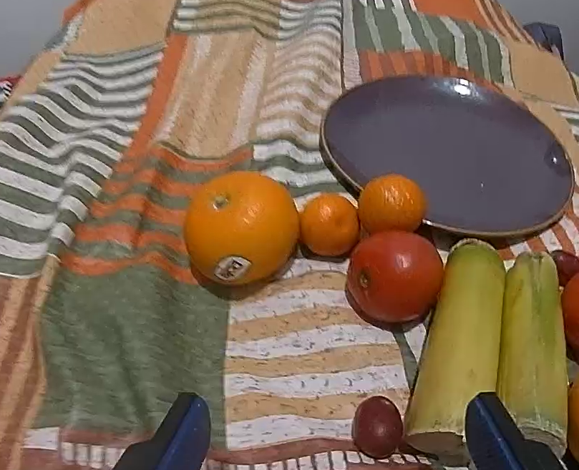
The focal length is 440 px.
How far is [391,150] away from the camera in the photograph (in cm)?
30.9

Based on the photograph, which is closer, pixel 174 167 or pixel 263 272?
pixel 263 272

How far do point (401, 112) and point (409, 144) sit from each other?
0.040 m

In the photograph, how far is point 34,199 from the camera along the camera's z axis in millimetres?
269

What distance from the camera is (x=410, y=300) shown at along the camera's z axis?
20.0 cm

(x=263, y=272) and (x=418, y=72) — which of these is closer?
(x=263, y=272)

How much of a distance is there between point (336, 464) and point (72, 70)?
1.384 ft

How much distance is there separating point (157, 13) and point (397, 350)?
446 mm

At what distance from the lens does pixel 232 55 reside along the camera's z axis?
400 mm

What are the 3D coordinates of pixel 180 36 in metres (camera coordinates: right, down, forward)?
(-0.119, -0.212, 0.426)

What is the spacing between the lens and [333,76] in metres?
0.391

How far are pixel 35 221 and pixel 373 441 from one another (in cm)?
24.8

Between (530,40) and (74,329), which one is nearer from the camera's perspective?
(74,329)

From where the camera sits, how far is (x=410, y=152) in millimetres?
311

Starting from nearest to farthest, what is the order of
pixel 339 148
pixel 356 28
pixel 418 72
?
pixel 339 148
pixel 418 72
pixel 356 28

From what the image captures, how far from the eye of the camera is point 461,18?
0.509m

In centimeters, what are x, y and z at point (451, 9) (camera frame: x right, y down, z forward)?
(21.5, -32.3, 53.0)

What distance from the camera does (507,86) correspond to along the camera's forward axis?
0.460 metres

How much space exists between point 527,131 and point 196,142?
26.9 cm

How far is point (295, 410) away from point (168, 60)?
1.173 feet

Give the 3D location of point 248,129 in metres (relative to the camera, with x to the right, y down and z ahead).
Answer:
(-0.032, -0.081, 0.333)

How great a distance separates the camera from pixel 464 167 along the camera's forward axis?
307mm

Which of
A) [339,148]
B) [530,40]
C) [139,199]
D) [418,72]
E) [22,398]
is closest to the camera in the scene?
[22,398]
